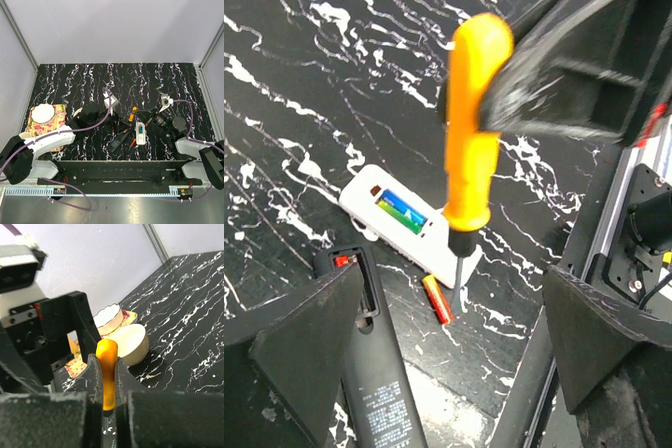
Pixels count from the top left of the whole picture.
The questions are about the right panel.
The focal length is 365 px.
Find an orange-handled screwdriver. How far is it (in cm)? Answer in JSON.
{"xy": [471, 122], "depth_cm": 11.7}
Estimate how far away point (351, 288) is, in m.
0.132
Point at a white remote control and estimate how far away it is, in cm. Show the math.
Position in the image: (388, 217)
Endpoints: (393, 246), (423, 201)
Size in the image = √((423 - 393)² + (246 - 201)²) = 54 px
True size ≈ 5.0 cm
Distance = focal length × true size / size in the image = 365 × 5.0 / 54 = 33.8 cm
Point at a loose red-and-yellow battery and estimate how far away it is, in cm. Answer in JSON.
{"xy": [436, 299], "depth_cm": 31.1}
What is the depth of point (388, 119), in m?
0.367
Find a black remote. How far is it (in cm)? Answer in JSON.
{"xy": [373, 365], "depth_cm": 26.7}
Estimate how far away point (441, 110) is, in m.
0.129
